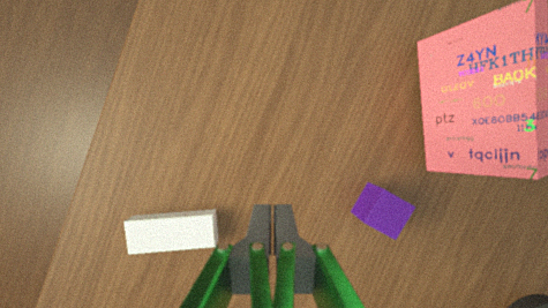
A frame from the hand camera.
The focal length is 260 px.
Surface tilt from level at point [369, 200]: 89 degrees
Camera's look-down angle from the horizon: 84 degrees
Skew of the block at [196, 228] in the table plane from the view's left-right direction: 3 degrees
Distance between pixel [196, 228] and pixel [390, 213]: 17.6 centimetres
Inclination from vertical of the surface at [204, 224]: 90 degrees
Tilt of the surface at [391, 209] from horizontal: 0 degrees
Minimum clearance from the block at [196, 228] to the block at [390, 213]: 13.6 centimetres
